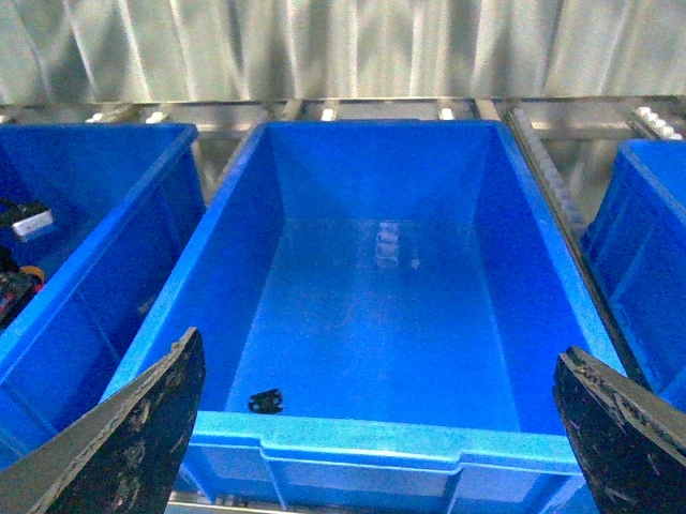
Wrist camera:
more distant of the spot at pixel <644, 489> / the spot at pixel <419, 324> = The spot at pixel <419, 324>
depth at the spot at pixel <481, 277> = 61.8 centimeters
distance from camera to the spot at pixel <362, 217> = 73.5 centimeters
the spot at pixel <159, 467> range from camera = 8.1 centimeters
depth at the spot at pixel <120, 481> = 7.0 centimeters
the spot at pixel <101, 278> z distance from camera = 41.2 centimeters
